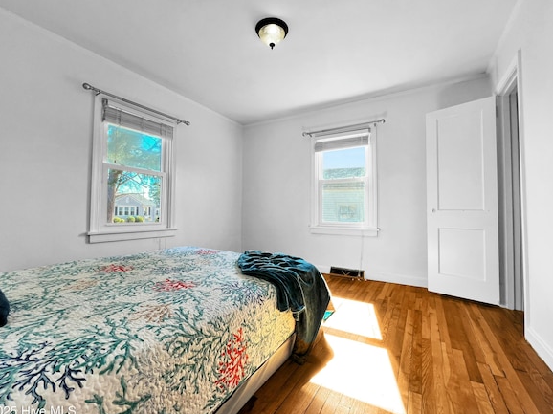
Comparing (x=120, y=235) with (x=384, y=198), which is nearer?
(x=120, y=235)

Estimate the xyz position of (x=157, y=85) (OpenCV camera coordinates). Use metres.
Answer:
(-1.50, -1.55, 3.15)

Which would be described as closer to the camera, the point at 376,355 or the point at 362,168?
the point at 376,355

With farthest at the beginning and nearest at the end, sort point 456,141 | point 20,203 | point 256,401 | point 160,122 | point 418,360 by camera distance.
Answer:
point 160,122, point 456,141, point 20,203, point 418,360, point 256,401

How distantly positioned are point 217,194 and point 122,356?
3.49 metres

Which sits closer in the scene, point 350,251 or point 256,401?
point 256,401

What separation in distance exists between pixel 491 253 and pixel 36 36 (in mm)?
4775

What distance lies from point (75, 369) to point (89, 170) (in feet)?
8.19

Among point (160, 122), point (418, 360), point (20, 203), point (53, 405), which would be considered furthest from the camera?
point (160, 122)

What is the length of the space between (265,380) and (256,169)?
349 centimetres

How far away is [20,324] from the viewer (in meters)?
0.89

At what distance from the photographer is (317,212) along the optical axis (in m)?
3.93

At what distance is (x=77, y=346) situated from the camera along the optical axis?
29.3 inches

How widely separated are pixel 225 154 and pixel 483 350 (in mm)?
3949

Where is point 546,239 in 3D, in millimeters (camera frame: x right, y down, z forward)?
(1765, 211, 1549)

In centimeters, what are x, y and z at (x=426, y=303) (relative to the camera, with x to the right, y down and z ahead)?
(159, 102, 257)

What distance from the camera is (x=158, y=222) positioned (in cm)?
325

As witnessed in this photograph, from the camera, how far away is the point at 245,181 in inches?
181

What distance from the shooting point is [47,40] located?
227cm

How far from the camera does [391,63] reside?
262 centimetres

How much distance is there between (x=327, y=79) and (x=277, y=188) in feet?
6.21

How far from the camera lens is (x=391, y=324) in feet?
6.94

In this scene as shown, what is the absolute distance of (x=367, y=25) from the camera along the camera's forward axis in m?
2.09
